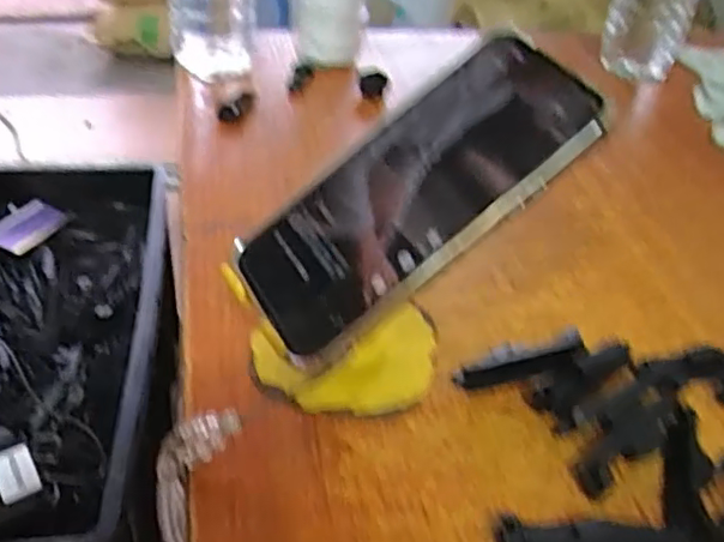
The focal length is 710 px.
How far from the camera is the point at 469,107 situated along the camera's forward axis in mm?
314

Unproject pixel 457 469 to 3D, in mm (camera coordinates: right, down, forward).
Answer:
(42, 87, 312)

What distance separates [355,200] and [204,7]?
326 mm

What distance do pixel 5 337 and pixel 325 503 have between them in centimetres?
64.3

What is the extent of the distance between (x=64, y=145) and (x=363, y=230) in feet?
5.172

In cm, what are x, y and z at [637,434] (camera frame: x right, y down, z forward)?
(12.9, 7.7, 33.2)

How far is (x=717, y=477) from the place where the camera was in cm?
31.6

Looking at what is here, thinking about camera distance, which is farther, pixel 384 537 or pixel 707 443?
pixel 707 443

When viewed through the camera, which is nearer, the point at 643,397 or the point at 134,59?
the point at 643,397

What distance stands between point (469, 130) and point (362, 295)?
0.284ft

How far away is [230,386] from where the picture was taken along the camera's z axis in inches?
13.32

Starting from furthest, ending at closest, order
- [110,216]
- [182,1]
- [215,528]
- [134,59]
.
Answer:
[134,59] > [110,216] > [182,1] > [215,528]

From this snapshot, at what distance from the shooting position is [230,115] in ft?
1.770

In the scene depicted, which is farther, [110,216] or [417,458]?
[110,216]

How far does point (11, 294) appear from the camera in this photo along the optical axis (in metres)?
0.869

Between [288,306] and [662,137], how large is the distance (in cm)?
44.4

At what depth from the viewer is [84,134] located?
5.462ft

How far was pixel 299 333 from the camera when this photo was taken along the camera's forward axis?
0.311m

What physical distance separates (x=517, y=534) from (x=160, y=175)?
81.3cm

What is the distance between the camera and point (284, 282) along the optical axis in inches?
12.33

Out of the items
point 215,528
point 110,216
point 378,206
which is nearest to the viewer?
point 215,528

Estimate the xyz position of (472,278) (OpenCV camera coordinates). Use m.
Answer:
(0.065, 0.005, 0.414)

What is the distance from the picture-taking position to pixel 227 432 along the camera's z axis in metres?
0.302
